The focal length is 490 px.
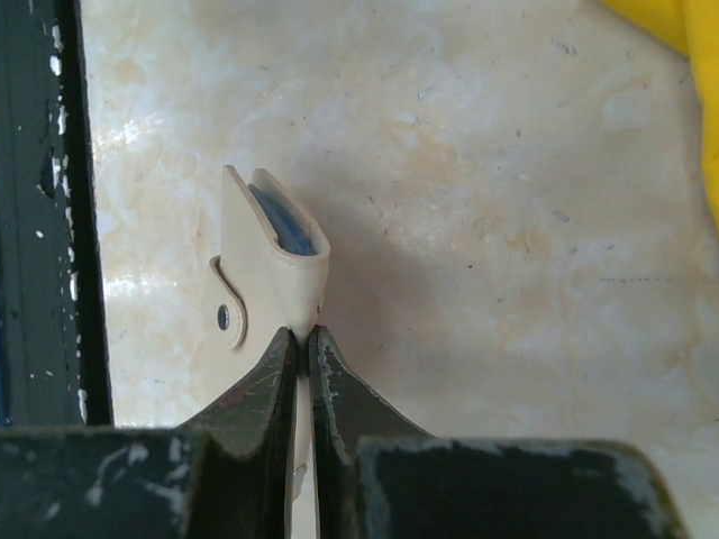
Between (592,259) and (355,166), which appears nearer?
(592,259)

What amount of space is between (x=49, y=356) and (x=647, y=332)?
0.282 meters

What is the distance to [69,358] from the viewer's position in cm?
24.9

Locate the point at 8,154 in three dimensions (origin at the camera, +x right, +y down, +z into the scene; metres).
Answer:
(-0.206, -0.068, 0.266)

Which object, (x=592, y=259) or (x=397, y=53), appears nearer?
(x=592, y=259)

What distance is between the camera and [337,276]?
20.7cm

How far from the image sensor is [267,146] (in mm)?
218

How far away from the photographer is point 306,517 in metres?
0.209

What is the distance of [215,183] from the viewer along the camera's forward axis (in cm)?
22.6

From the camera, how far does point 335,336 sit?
0.207 meters

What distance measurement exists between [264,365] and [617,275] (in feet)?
0.431

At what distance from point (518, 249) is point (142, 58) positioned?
0.206 meters

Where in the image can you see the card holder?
[263, 270]

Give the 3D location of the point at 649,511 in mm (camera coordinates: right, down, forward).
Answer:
(18, 15, 32)

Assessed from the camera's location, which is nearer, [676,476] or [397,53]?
[676,476]

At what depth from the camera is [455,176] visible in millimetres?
194

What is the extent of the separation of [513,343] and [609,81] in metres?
0.099

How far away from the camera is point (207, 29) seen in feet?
0.752
